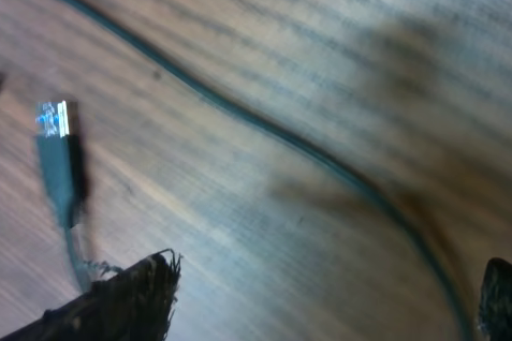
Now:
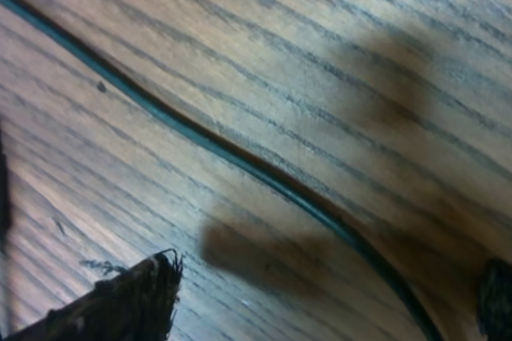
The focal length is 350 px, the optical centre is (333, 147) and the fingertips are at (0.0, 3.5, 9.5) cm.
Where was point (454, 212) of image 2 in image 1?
[459, 172]
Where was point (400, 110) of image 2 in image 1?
[409, 86]
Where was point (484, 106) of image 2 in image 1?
[481, 80]
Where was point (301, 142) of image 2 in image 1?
[327, 113]
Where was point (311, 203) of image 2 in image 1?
[337, 165]
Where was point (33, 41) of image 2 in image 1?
[100, 38]
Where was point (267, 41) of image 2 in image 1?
[295, 30]
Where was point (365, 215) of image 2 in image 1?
[384, 174]
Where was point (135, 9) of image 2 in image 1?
[183, 7]
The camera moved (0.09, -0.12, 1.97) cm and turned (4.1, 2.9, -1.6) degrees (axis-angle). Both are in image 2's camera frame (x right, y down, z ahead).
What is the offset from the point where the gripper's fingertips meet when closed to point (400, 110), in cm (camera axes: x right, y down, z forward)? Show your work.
In image 1: (409, 86)
Lens distortion: small
With the camera's turn undone = (409, 86) rotated by (-4.1, -2.9, 1.6) degrees = (391, 114)
Shift in x = 391 - 400 = -9 px, too small to triangulate
Estimated depth ≈ 9.5 cm
Right of the camera = (x - centre x) × depth / focal length = (400 - 333) × 9.5 / 350 = 1.8 cm
Down from the camera = (y - centre y) × depth / focal length = (110 - 147) × 9.5 / 350 = -1.0 cm
Offset = (right, down, depth) - fingertips = (1.8, -1.0, 9.5) - (0.0, 3.5, 9.5) = (1.8, -4.5, 0.0) cm
Between the fingers? no
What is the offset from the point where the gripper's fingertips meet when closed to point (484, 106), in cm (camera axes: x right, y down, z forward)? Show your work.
In image 1: (481, 80)
Lens distortion: small
With the camera's turn undone = (481, 80) rotated by (-4.1, -2.9, 1.6) degrees = (461, 110)
Shift in x = 461 - 484 = -23 px
Pixels from centre = 461 - 333 = 128 px
Depth = (focal length × move right - pixels from centre × move ahead) / shift = (350 × 0.09 - 128 × 1.97) / (-23) = (31.5 - 252.16) / (-23) = -220.66 / (-23) = 9.6 cm
Right of the camera = (x - centre x) × depth / focal length = (484 - 333) × 9.6 / 350 = 4.1 cm
Down from the camera = (y - centre y) × depth / focal length = (106 - 147) × 9.6 / 350 = -1.1 cm
Offset = (right, down, depth) - fingertips = (4.1, -1.1, 9.6) - (0.0, 3.5, 9.5) = (4.1, -4.6, 0.1) cm
Between the fingers? no
